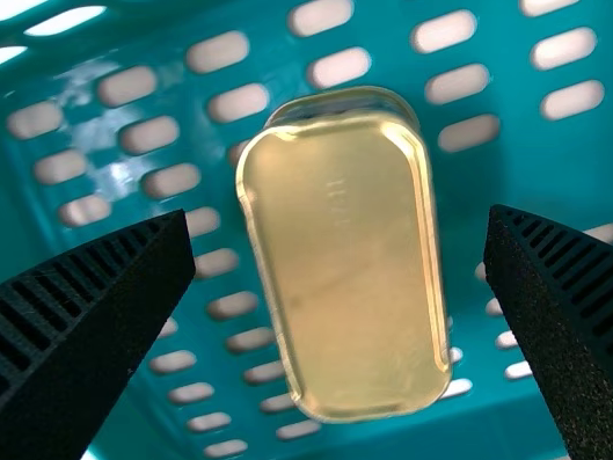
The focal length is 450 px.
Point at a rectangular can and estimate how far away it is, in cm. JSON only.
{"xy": [336, 196], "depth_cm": 11.7}
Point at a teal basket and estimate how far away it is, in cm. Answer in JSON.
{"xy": [598, 126], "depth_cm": 16.5}
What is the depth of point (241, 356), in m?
0.196
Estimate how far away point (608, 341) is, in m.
0.077
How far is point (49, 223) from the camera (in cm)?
17.5
